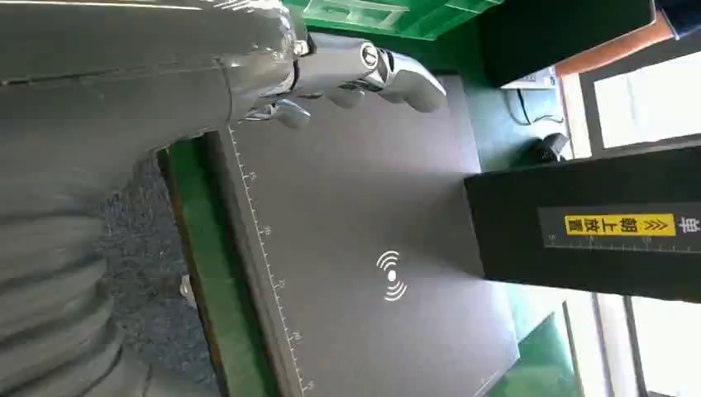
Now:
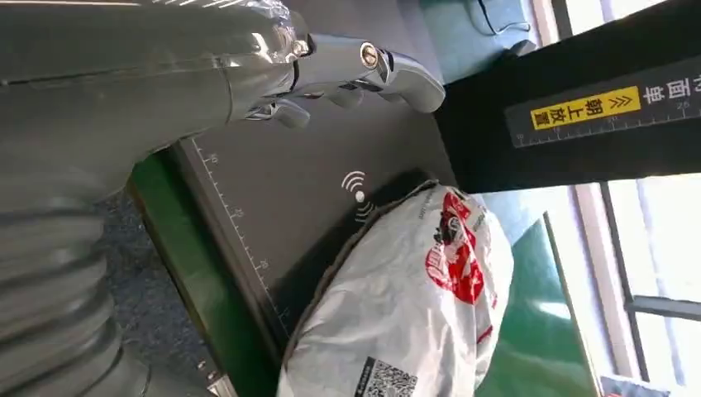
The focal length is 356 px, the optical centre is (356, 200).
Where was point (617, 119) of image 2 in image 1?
[650, 240]
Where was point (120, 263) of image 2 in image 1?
[136, 287]
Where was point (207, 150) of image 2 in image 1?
[263, 222]
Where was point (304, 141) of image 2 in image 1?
[349, 218]
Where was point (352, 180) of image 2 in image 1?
[386, 260]
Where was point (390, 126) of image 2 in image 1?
[427, 208]
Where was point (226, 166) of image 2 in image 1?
[277, 238]
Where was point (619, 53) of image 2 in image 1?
[657, 181]
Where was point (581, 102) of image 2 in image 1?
[616, 217]
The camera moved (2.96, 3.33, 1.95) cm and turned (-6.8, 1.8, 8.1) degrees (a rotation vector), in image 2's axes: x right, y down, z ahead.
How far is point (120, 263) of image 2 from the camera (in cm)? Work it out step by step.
Same point in image 1: (136, 287)
Lens distortion: small
With the camera's turn undone = (136, 287) rotated by (6.8, -1.8, -8.1) degrees = (138, 275)
Disparity in x = 138 - 120 = 18 px
Pixels from centre = 138 - 356 = -218 px
Depth = (focal length · move right - pixels from centre · move ahead) / disparity = (356 · 2.96 - (-218) · 1.95) / 18 = (1053.76 - (-425.1)) / 18 = 1478.86 / 18 = 82.2 cm
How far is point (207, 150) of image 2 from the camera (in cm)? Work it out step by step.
Same point in image 1: (263, 222)
Lens distortion: small
With the camera's turn undone = (263, 222) rotated by (6.8, -1.8, -8.1) degrees = (252, 194)
Disparity in x = 252 - 207 = 45 px
Pixels from centre = 252 - 356 = -104 px
Depth = (focal length · move right - pixels from centre · move ahead) / disparity = (356 · 2.96 - (-104) · 1.95) / 45 = (1053.76 - (-202.8)) / 45 = 1256.56 / 45 = 27.9 cm
